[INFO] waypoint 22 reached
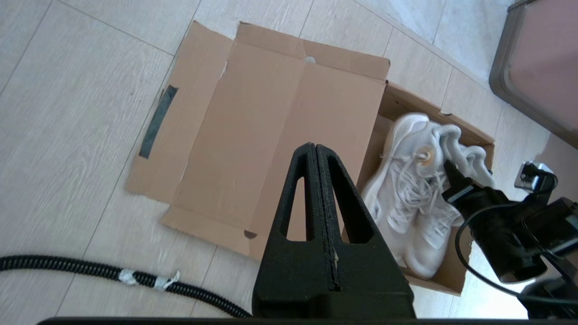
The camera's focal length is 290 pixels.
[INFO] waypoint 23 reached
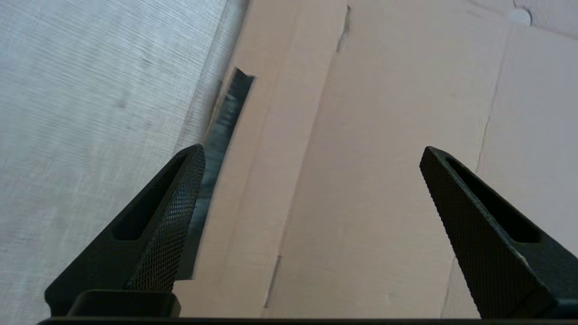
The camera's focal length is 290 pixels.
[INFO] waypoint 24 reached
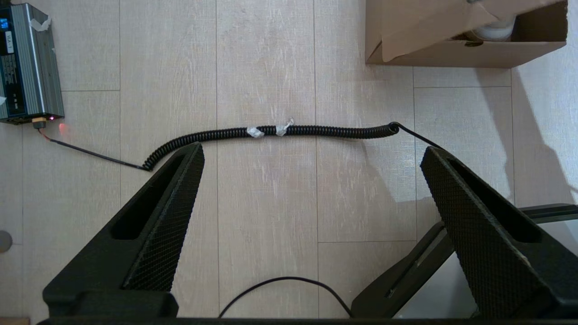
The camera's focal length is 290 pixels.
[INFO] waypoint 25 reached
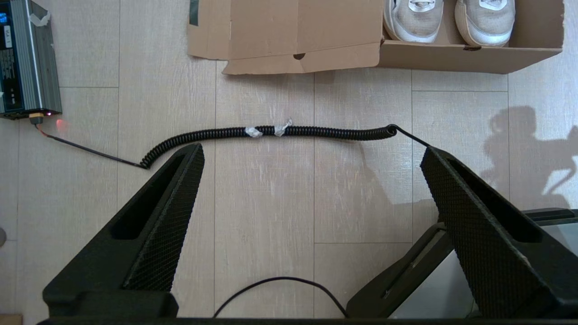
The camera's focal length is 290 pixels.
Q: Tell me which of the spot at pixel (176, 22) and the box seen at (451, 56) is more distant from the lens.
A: The spot at pixel (176, 22) sits farther back.
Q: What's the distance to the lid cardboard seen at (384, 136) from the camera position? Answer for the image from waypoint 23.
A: Depth: 23.5 centimeters.
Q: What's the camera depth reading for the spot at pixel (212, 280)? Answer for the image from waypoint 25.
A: The spot at pixel (212, 280) sits about 62.2 centimeters away.
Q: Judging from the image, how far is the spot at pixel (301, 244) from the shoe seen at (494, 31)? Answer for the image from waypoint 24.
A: My estimate is 56.3 centimeters.
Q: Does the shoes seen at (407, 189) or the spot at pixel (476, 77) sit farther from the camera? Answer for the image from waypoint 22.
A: I'd go with the spot at pixel (476, 77).
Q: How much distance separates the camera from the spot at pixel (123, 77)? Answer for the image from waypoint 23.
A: 19.1 centimeters or so.
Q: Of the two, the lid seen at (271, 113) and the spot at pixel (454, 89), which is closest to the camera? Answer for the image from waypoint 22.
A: The lid seen at (271, 113) is nearer the lens.
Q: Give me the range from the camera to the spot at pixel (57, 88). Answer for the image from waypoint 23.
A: The camera is 17.5 centimeters from the spot at pixel (57, 88).
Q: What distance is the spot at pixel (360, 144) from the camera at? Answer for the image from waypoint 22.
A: The depth is 53.0 centimeters.
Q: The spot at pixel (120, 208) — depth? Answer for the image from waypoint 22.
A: Somewhere near 53.3 centimeters.
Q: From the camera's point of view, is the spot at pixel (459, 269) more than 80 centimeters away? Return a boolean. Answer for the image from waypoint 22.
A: False
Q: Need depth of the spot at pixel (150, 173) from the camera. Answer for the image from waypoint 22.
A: Looks like 53.6 centimeters.
